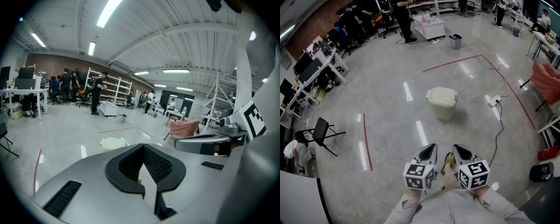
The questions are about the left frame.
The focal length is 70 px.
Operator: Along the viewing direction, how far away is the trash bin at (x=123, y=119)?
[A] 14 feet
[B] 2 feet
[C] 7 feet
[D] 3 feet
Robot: C
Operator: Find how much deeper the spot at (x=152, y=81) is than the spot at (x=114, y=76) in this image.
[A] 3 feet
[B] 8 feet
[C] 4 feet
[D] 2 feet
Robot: C
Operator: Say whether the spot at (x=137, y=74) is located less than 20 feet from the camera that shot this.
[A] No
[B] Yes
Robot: B
